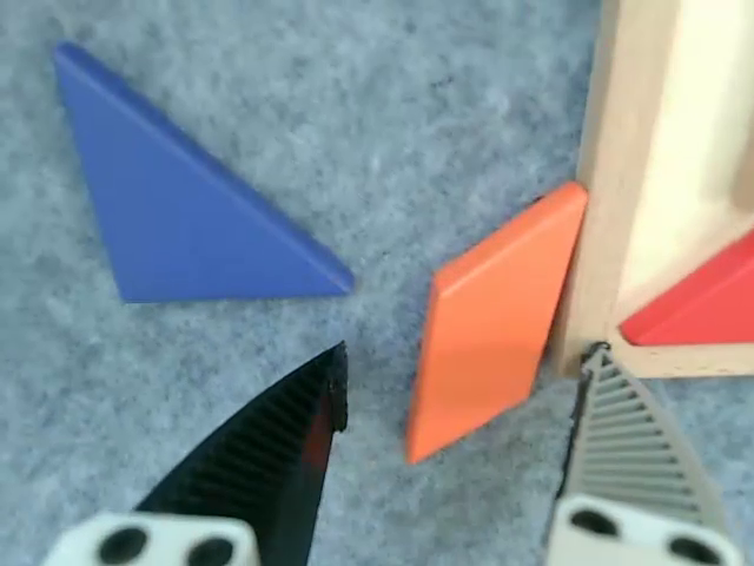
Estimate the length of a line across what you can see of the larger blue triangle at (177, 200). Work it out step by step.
True span ~ 3.1 cm
Endpoints: (114, 278), (213, 157)
Span in pixels = sqrt((213 - 114)**2 + (278 - 157)**2) = 156 px
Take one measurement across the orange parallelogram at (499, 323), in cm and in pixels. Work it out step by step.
True span ~ 2.6 cm
Endpoints: (430, 303), (546, 338)
Span in pixels = sqrt((546 - 430)**2 + (338 - 303)**2) = 121 px
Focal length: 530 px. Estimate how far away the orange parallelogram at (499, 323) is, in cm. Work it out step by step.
Depth = focal length * true span / span in pixels = 530 * 2.6 / 121 = 11.4 cm
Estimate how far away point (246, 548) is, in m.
0.071
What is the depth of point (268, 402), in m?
0.104
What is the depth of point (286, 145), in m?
0.103
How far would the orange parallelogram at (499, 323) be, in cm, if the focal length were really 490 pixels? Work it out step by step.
Depth = focal length * true span / span in pixels = 490 * 2.6 / 121 = 10.5 cm
